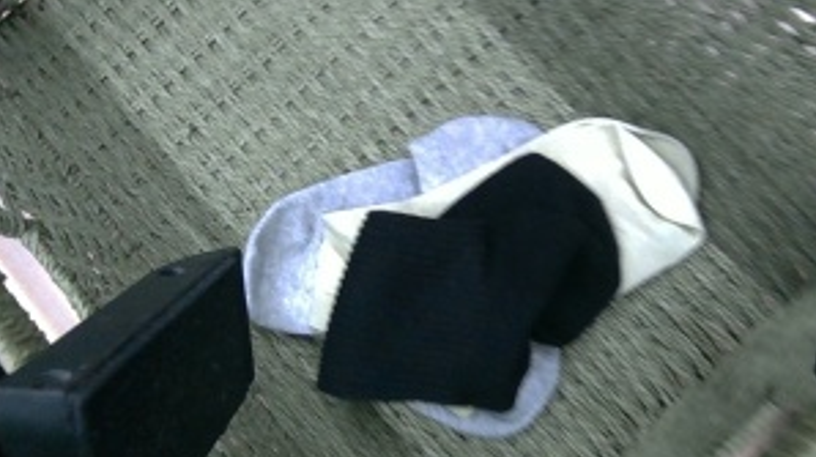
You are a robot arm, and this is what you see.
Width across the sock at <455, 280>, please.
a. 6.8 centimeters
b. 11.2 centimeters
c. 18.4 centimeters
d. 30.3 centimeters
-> b.
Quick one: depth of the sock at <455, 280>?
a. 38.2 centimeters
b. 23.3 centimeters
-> b.
